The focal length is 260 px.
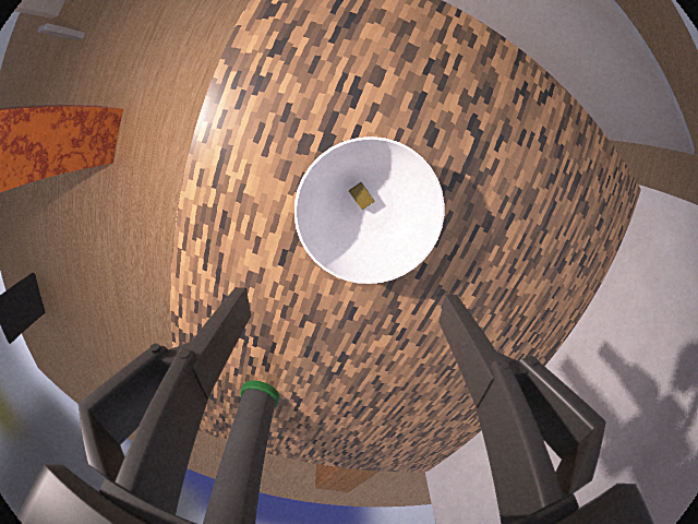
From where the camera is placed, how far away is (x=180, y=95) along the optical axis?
88.1 cm

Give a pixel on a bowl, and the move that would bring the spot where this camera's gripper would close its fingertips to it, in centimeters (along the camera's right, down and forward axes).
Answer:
(376,227), offset (4.2, -7.4, 23.7)

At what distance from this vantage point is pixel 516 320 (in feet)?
1.499

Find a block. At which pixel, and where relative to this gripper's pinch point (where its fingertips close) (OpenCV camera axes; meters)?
[361, 195], offset (0.019, -0.112, 0.206)

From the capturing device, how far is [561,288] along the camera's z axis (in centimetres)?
43.2

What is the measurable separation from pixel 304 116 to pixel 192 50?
1166mm

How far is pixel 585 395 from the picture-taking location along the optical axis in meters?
0.372

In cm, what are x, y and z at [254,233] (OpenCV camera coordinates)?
(-14.3, -4.4, 37.5)

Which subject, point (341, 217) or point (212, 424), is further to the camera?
point (212, 424)

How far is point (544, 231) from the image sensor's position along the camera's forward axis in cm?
38.1

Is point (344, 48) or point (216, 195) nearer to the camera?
point (344, 48)

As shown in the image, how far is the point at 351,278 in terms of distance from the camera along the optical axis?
34.2 centimetres

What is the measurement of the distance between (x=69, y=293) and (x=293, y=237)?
254.2 cm

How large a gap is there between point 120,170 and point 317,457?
1.666 metres

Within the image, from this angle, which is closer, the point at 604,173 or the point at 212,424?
the point at 604,173

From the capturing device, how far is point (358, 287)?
415 millimetres

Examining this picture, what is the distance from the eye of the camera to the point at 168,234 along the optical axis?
45.51 inches

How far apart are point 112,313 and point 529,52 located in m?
2.597

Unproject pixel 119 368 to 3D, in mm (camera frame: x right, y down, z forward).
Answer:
(-2156, 999, 1625)
